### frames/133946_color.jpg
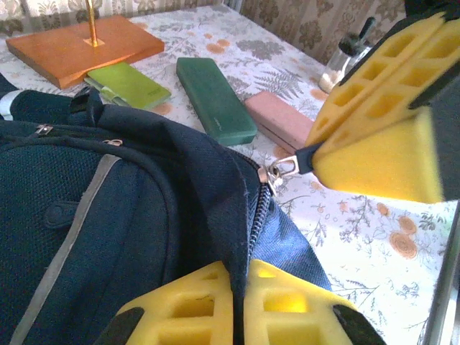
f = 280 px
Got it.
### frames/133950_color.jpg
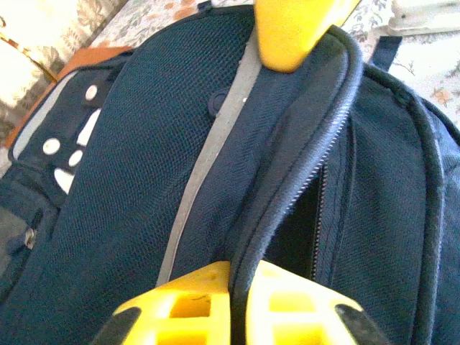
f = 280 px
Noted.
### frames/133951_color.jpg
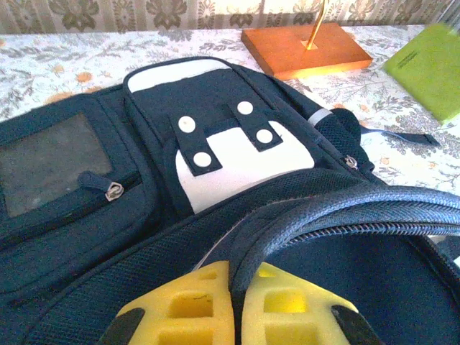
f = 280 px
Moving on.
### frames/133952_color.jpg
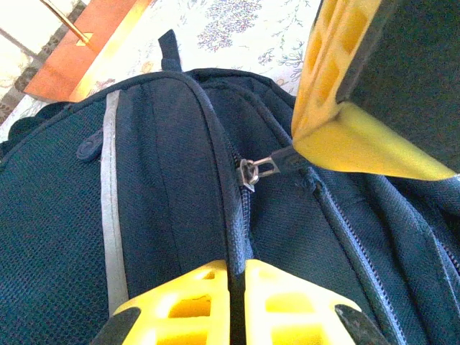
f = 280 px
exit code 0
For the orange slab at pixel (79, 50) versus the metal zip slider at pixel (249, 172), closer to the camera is the metal zip slider.
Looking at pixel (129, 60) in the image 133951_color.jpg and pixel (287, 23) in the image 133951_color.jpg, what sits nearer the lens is pixel (129, 60) in the image 133951_color.jpg.
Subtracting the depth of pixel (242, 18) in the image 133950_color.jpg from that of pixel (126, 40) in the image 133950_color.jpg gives thirty-seven centimetres.
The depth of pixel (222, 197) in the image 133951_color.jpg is twenty centimetres.
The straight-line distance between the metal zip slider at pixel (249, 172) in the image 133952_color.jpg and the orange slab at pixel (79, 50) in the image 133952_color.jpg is forty-one centimetres.
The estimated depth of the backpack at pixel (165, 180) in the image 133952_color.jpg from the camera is thirteen centimetres.
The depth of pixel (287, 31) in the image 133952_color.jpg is twenty-eight centimetres.
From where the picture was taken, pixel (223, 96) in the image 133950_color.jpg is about thirteen centimetres away.
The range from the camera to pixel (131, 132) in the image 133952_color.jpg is fourteen centimetres.
